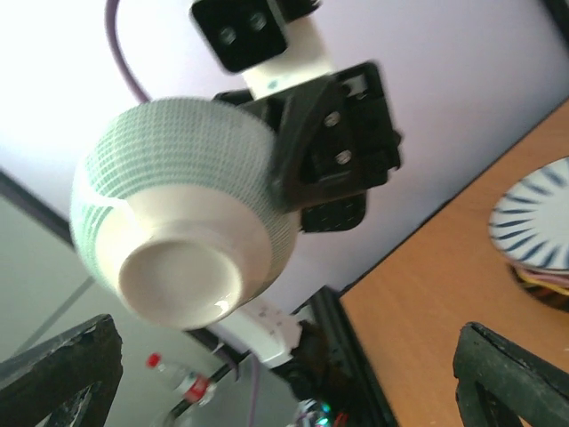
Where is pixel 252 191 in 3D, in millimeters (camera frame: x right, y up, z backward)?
(-12, 8, -139)

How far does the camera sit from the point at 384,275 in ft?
2.31

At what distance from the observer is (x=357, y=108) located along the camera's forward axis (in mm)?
199

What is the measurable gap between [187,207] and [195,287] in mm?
32

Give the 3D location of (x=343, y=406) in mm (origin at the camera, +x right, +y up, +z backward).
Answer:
(89, -292, -518)

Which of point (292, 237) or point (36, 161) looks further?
point (36, 161)

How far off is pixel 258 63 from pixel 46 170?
2.239ft

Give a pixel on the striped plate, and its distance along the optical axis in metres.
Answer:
(533,222), 0.447 metres

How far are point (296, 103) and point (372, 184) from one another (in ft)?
0.22

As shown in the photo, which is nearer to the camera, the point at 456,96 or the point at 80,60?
the point at 80,60

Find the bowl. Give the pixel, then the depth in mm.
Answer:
(178, 213), 127 mm

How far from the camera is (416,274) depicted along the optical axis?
24.96 inches

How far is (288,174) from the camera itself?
5.50 inches

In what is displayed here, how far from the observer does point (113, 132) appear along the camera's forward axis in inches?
5.49

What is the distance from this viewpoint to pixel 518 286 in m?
0.47

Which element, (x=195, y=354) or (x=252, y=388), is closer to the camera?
(x=252, y=388)

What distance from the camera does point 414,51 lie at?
2.263 feet

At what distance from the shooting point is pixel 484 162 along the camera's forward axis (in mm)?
772

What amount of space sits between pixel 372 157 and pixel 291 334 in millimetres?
352
